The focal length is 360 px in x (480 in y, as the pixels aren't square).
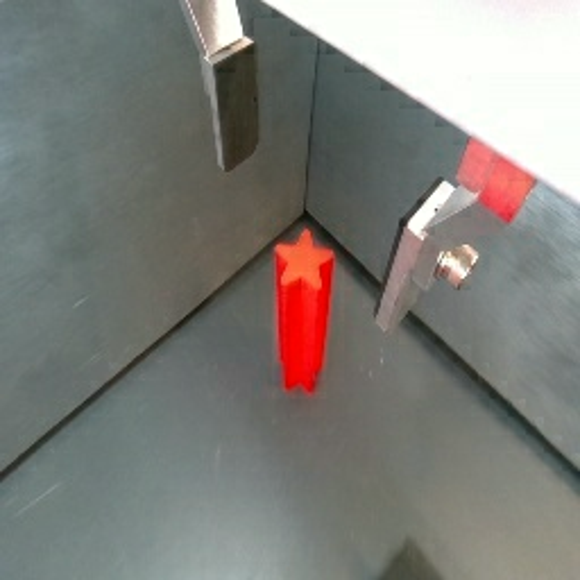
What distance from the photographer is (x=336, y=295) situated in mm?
323

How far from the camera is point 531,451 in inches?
10.02

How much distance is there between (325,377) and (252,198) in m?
0.141

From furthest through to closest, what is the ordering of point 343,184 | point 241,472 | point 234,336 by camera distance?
point 343,184 → point 234,336 → point 241,472

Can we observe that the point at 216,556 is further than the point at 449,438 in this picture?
No

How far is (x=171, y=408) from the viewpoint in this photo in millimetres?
275

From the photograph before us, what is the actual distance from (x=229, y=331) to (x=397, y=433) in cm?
14.8

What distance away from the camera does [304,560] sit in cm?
22.5

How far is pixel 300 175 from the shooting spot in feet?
1.169

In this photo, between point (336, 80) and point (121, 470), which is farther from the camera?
point (336, 80)

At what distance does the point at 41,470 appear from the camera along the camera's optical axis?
254 mm

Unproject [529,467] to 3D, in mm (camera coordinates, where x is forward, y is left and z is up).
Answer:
(250, -175, -94)

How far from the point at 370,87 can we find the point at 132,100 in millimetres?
208

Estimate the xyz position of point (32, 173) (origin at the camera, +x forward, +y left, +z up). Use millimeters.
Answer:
(248, 177, 63)

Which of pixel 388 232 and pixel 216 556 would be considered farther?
pixel 388 232

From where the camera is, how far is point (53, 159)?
25.4 centimetres

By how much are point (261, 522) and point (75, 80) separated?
10.71 inches

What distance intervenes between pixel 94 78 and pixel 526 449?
0.381m

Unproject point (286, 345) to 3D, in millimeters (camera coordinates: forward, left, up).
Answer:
(239, -2, -27)

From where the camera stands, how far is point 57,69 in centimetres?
25.4

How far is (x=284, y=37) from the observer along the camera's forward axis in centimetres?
33.3

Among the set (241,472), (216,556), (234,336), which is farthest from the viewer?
(234,336)

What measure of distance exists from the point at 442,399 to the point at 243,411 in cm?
15.5
